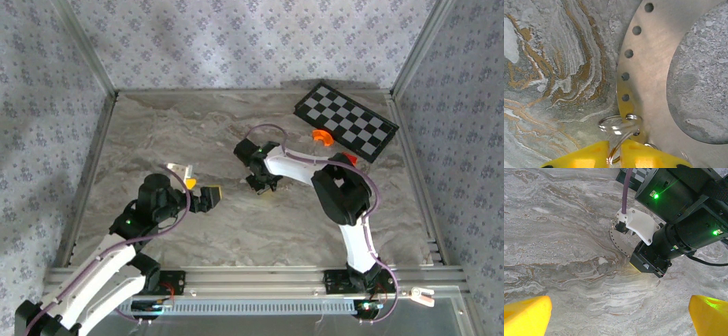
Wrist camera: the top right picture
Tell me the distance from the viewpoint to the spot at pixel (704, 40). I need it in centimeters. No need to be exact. 9
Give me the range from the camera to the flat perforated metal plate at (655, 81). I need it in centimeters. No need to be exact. 9
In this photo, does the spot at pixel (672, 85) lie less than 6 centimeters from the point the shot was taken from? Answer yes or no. no
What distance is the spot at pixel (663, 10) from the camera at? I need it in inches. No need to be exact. 3
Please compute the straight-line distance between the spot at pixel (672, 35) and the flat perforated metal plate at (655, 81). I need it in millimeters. 25
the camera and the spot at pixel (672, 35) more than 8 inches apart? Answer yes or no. no
